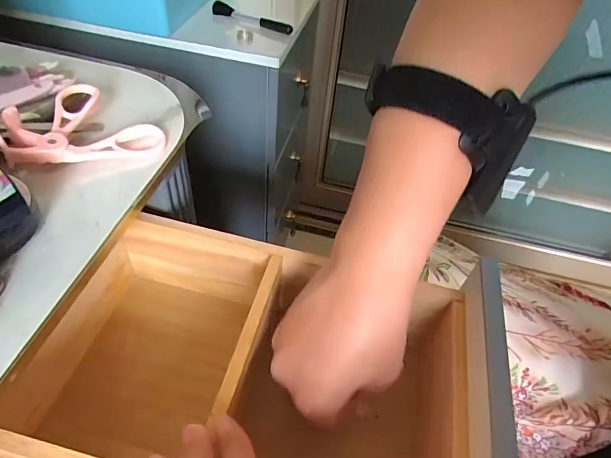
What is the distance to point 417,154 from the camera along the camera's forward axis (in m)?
0.201

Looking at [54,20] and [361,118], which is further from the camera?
[361,118]

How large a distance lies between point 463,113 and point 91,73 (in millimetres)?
318

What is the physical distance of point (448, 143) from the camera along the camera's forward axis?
0.198 m

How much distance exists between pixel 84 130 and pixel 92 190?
64mm

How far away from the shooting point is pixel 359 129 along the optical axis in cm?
100.6

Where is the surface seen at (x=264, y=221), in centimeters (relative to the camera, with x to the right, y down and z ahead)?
(-7.8, -1.5, 78.7)

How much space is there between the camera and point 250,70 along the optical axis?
1.755ft

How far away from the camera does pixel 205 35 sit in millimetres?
581

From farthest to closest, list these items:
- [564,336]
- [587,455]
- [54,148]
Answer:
[564,336] → [587,455] → [54,148]

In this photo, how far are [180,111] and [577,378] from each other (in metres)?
0.405

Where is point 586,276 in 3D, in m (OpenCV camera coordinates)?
(0.710, 0.120, 1.040)

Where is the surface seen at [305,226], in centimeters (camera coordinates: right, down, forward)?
(0.0, -0.7, 115.3)

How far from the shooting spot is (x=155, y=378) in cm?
30.2

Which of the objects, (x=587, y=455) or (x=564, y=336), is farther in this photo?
(x=564, y=336)

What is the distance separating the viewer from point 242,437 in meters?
0.198

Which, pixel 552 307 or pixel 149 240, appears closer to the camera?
pixel 149 240

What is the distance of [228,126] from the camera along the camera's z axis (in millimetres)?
637

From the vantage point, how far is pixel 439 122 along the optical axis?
19.4 cm

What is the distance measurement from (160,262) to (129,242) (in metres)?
0.028

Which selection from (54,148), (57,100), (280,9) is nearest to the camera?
(54,148)

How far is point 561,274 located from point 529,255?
0.332ft
